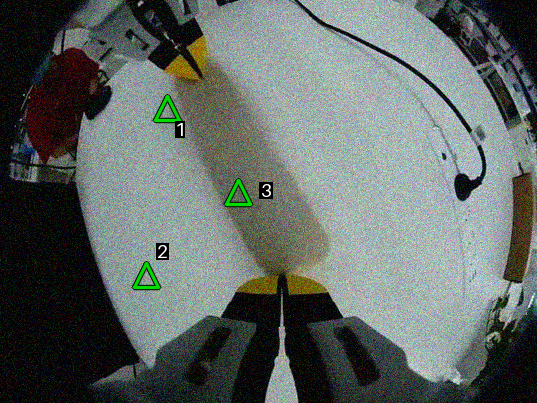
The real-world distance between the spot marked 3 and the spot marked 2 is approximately 16 centimetres.
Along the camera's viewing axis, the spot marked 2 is 15 centimetres out.
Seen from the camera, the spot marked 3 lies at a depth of 16 centimetres.
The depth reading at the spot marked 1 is 17 centimetres.
